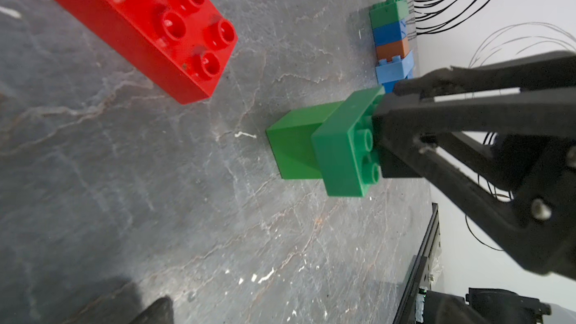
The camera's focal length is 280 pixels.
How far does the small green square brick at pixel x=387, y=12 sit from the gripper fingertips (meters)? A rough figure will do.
0.31 m
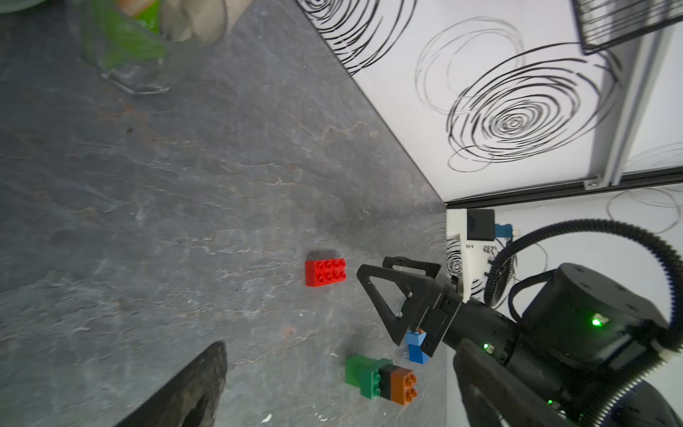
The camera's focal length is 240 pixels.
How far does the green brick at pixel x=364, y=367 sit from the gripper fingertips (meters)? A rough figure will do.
0.29 m
